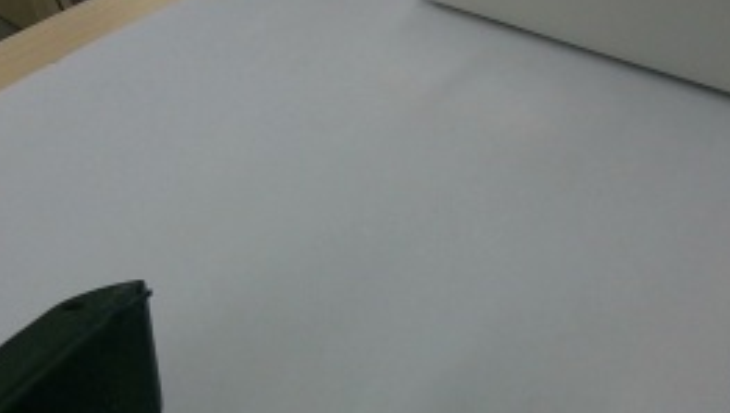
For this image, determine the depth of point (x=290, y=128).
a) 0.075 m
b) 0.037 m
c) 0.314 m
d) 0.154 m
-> c) 0.314 m
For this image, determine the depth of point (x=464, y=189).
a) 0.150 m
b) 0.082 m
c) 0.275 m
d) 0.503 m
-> c) 0.275 m
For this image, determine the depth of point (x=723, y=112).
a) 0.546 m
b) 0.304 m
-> b) 0.304 m
